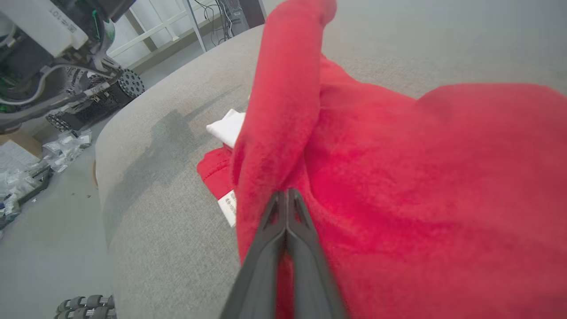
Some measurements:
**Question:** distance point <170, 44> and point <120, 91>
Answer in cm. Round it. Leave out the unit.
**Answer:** 72

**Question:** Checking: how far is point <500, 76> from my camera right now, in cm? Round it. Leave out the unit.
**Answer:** 16

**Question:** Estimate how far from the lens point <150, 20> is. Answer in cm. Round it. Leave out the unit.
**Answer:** 171

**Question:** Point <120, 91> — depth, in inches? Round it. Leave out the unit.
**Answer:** 53

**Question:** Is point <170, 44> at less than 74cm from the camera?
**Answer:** no

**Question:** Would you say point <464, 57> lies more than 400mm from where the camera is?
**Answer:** no

